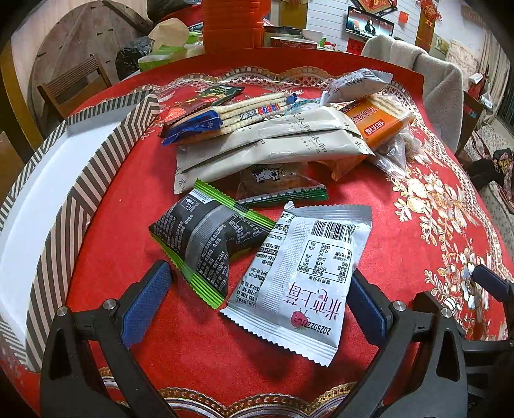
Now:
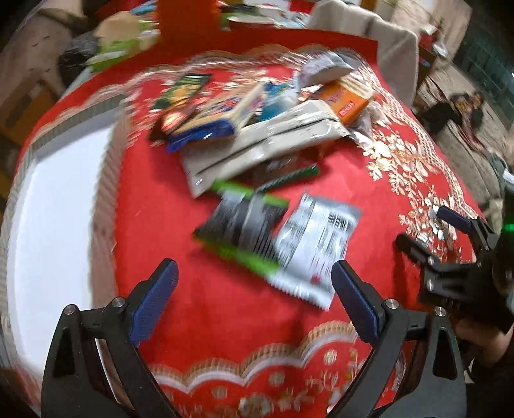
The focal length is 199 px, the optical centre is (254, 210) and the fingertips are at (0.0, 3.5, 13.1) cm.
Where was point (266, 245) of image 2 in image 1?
[216, 263]
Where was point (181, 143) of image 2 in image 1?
[175, 136]
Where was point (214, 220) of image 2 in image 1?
[167, 219]
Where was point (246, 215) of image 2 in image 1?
[201, 220]
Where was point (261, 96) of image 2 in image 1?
[277, 104]
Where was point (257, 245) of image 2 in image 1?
[205, 261]
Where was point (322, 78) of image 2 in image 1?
[349, 93]
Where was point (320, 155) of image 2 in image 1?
[333, 176]
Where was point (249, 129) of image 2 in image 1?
[244, 129]
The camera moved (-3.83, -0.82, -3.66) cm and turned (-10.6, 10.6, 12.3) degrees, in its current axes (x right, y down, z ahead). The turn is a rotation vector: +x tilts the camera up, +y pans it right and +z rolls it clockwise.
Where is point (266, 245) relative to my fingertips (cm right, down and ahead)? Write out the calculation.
In image 1: (216, 263)
Lens distortion: small
Without the rotation = (216, 263) rotated by (10.6, -10.6, -12.3) degrees = (187, 238)
Parallax in x = 187 − 266 = -79 px
Pixels from centre = 187 − 254 = -67 px
Depth = (focal length × move right − pixels from centre × move ahead) / parallax = (199 × (-3.83) − (-67) × (-3.66)) / (-79) = (-762.17 − 245.22) / (-79) = -1007.39 / (-79) = 12.8 cm
Right of the camera = (x − centre x) × depth / focal length = (266 − 254) × 12.8 / 199 = 0.8 cm
Down from the camera = (y − centre y) × depth / focal length = (245 − 210) × 12.8 / 199 = 2.3 cm
Offset = (right, down, depth) − fingertips = (0.8, 2.3, 12.8) − (0.0, 3.5, 13.1) = (0.8, -1.2, -0.3) cm
Between the fingers? maybe
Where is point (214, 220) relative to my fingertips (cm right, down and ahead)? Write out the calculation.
In image 1: (167, 219)
Lens distortion: small
Without the rotation = (167, 219) rotated by (10.6, -10.6, -12.3) degrees = (119, 206)
Parallax in x = 119 − 214 = -95 px
Pixels from centre = 119 − 254 = -135 px
Depth = (focal length × move right − pixels from centre × move ahead) / parallax = (199 × (-3.83) − (-135) × (-3.66)) / (-95) = (-762.17 − 494.1) / (-95) = -1256.27 / (-95) = 13.2 cm
Right of the camera = (x − centre x) × depth / focal length = (214 − 254) × 13.2 / 199 = -2.7 cm
Down from the camera = (y − centre y) × depth / focal length = (220 − 210) × 13.2 / 199 = 0.7 cm
Offset = (right, down, depth) − fingertips = (-2.7, 0.7, 13.2) − (0.0, 3.5, 13.1) = (-2.7, -2.8, 0.1) cm
Between the fingers? no
